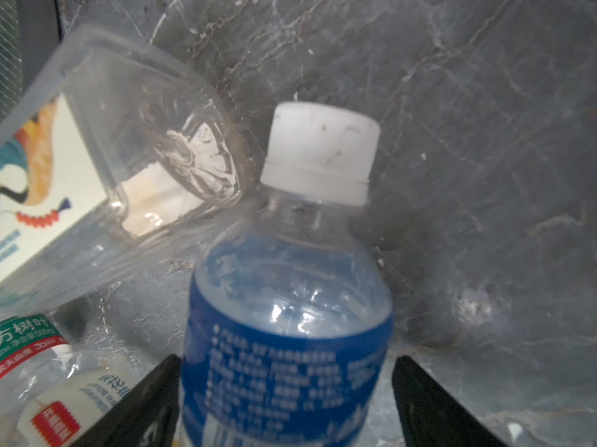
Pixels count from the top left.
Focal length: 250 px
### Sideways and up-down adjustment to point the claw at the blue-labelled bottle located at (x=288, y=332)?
right: 0.0 inches and up: 1.8 inches

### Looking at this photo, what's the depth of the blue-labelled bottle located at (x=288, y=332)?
2.1 inches

